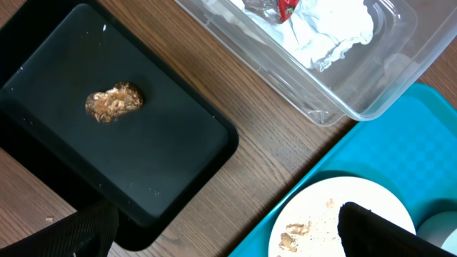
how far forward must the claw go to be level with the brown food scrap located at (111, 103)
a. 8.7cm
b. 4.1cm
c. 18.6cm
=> c.
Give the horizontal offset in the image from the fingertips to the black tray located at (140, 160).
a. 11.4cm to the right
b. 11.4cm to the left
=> b.
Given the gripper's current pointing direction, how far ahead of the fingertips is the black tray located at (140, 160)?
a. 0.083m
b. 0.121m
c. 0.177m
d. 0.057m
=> c.
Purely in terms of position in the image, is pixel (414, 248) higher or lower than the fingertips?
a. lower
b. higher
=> a.
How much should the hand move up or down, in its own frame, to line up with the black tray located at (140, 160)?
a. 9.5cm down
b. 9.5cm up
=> a.
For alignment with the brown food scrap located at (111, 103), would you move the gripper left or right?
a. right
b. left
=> b.
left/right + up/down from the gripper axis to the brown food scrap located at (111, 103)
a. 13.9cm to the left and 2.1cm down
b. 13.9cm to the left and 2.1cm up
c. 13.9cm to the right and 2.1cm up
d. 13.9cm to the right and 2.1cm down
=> a.
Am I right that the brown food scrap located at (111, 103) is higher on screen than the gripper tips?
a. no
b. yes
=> b.
